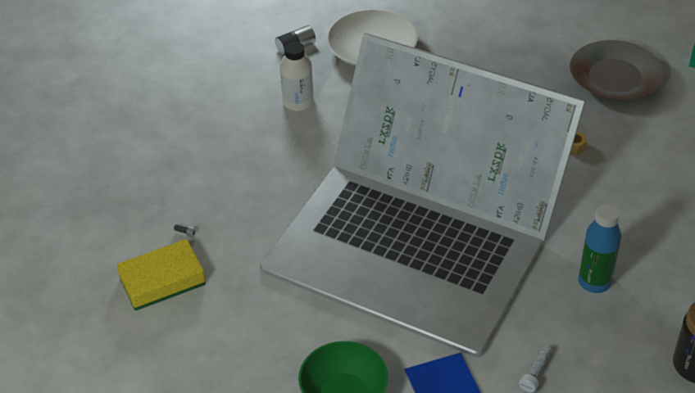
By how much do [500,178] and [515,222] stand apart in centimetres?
6.5

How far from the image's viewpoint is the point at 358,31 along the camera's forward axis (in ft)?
6.688

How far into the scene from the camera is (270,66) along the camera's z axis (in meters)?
1.992

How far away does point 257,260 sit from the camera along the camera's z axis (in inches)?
66.69

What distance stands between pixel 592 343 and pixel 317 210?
43.6 cm

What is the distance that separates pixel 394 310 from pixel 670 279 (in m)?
0.385

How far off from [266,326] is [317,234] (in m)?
0.168

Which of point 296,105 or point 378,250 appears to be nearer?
point 378,250

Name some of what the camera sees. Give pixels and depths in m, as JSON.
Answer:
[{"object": "battery", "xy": [296, 35], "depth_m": 1.997}, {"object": "plate", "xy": [616, 70], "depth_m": 1.959}]

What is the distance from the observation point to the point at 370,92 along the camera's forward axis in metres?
1.757

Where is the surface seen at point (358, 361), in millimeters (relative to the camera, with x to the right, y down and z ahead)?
(14, 213, 1548)

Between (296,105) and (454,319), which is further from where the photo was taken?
(296,105)

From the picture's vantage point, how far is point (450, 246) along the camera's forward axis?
1689 millimetres

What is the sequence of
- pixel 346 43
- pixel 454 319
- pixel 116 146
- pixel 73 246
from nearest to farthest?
pixel 454 319
pixel 73 246
pixel 116 146
pixel 346 43

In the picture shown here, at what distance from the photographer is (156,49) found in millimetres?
2031

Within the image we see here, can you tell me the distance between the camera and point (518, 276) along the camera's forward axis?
5.403 ft

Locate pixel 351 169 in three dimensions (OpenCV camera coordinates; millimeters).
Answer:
(6, -41, 1796)

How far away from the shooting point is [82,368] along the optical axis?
61.81 inches
